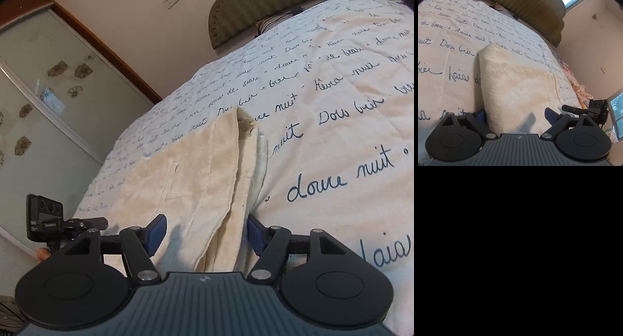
How far back from the lens is the surface at (308, 165)? Report lengths in centimetres. Answer: about 14.9 cm
Which one's further back, the surface at (288, 329) or the surface at (172, 69)? Answer: the surface at (172, 69)
Which is more close to camera, the surface at (247, 102) or the surface at (67, 138)? Answer: the surface at (247, 102)
For this image, determine the depth of the surface at (313, 34). Report lengths in centimetres. Answer: about 27.8 cm
distance from camera to the surface at (295, 65)? Report lengths in centimetres. Answer: about 25.1 cm
